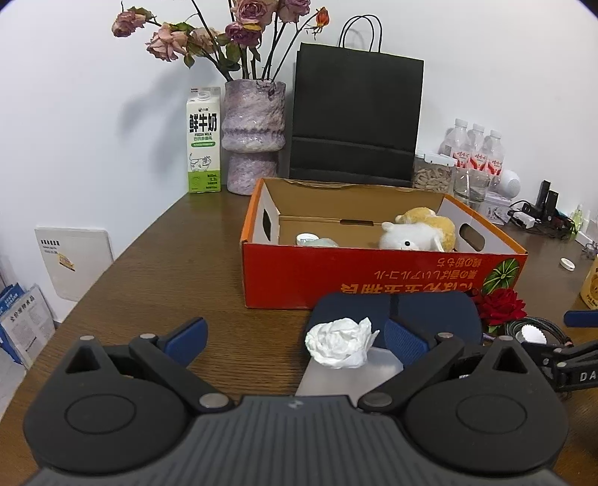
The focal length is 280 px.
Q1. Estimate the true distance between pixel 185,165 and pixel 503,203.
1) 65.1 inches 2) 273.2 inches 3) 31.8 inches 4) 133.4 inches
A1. 3

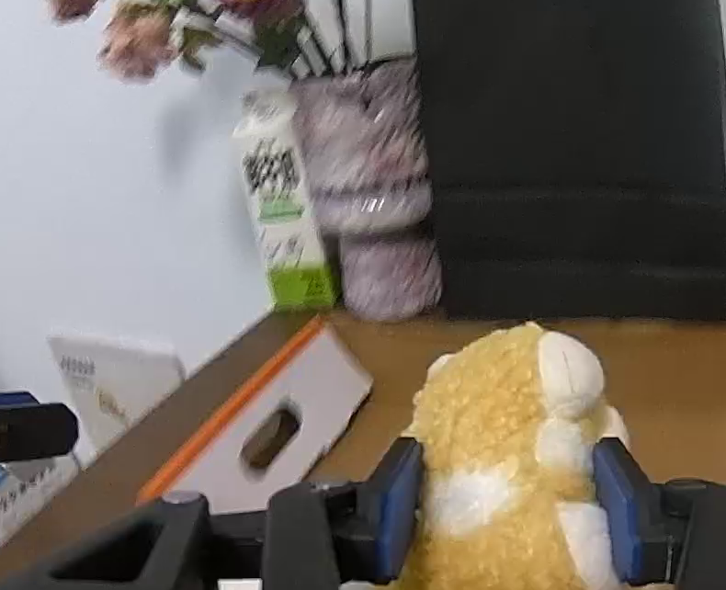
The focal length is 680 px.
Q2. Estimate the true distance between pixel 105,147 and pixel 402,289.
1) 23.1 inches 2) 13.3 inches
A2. 1

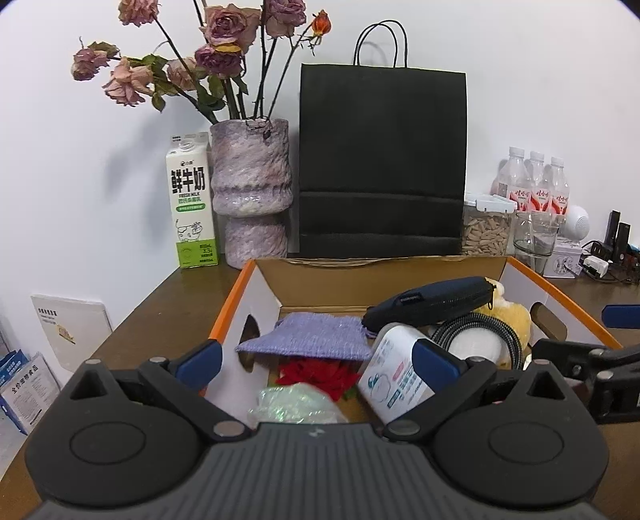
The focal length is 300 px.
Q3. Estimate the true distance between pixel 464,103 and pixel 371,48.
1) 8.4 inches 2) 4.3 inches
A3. 1

